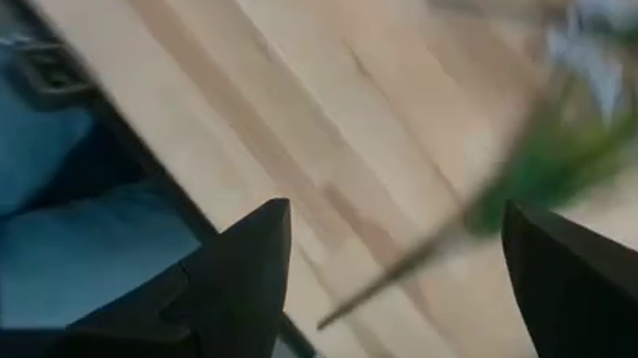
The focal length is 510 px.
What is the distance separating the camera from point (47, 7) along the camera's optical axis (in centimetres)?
43.8

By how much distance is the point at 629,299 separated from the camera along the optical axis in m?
0.064

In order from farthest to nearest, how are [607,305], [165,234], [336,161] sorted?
1. [165,234]
2. [336,161]
3. [607,305]

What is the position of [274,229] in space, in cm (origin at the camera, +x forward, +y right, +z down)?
(9.0, -0.7, 0.9)

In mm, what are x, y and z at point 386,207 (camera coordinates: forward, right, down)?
(393, 53, 22)

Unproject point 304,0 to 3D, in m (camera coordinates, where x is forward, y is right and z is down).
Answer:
(0.367, -0.011, -0.132)

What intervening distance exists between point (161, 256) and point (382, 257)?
1.582 ft

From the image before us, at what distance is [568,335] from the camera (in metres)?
0.080

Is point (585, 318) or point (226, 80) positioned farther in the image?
point (226, 80)

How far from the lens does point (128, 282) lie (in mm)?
788

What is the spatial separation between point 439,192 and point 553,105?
10.2 cm

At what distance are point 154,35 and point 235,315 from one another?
0.386 m

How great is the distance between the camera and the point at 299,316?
1.465 ft

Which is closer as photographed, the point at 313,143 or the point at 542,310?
the point at 542,310

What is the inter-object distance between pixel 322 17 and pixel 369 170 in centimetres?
12.0

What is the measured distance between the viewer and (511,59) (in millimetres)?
333

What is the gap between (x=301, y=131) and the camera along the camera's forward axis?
1.304 feet

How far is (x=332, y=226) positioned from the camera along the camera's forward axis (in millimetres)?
412

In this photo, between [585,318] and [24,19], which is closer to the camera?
[585,318]

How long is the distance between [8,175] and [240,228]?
0.767m

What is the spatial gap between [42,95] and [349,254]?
10.42 inches

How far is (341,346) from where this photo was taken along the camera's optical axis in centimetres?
44.2

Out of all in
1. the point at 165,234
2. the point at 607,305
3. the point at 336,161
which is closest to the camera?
the point at 607,305
